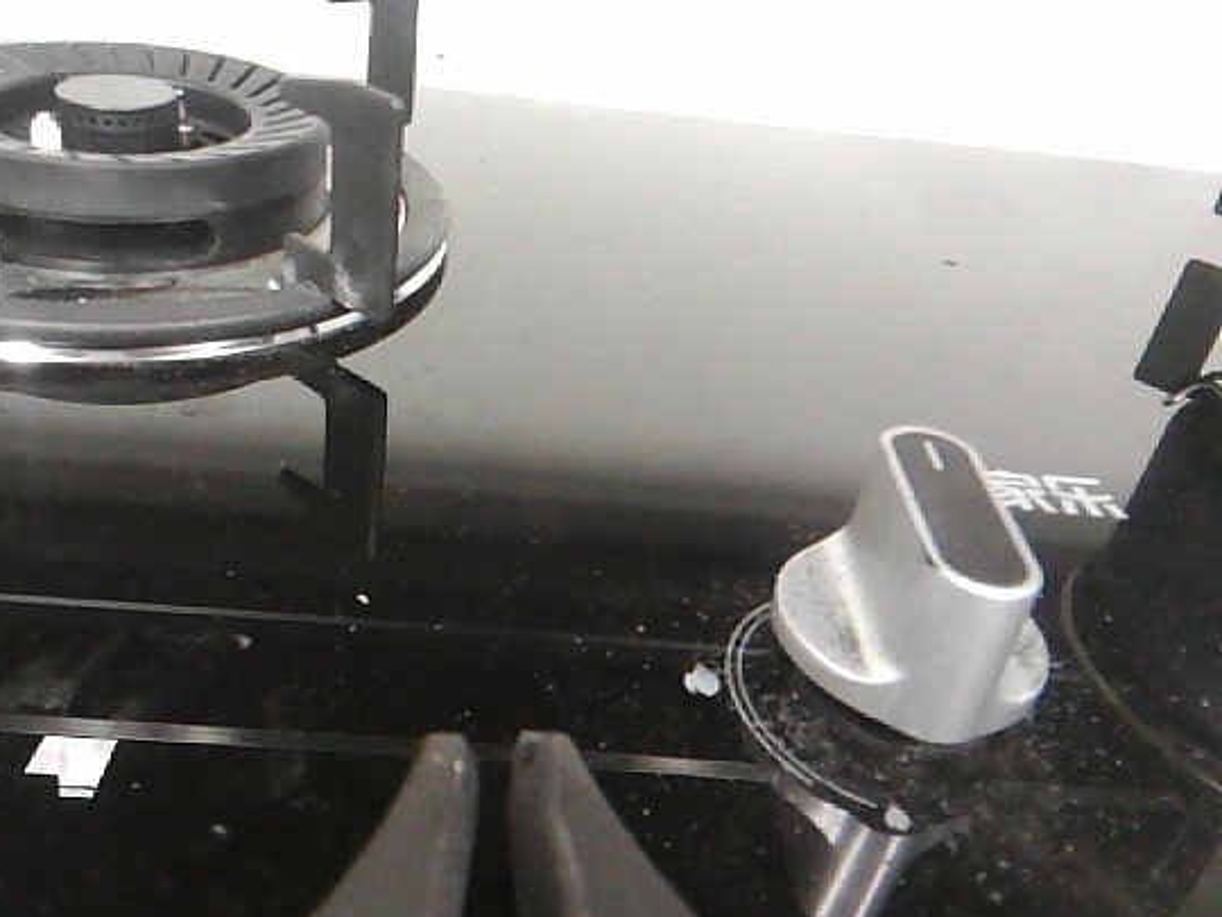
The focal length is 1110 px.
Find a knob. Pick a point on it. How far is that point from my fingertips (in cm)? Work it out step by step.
Where the fingertips would meet: at (495, 815), depth ≈ 11.6 cm
Knob: at (917, 592), depth ≈ 16.3 cm
Ahead = object depth − fingertip depth = 16.3 − 11.6 = 4.7 cm
Right of the fingertips ≈ 6.1 cm
Down from the fingertips ≈ -1.9 cm
Straight-line distance = √(ahead² + right² + down²) = √(4.7² + 6.1² + (-1.9)²) = 7.9 cm
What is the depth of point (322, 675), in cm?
18.5
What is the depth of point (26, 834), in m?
0.154
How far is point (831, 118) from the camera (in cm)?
57.6
